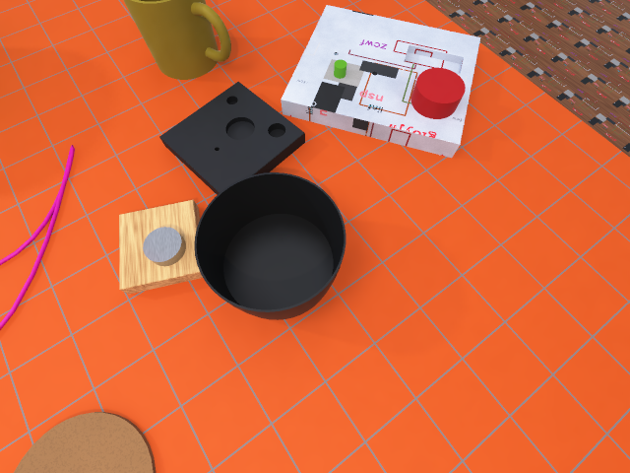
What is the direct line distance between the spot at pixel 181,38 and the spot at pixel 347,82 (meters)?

0.162 metres

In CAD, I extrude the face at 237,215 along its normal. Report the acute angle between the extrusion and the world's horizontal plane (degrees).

6°

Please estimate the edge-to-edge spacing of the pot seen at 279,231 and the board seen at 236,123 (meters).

0.023 metres

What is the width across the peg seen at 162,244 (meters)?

0.029 metres

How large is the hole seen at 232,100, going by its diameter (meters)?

0.011 metres

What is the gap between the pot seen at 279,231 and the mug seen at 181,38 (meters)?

0.160 metres

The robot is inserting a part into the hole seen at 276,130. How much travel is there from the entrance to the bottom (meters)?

0.008 metres

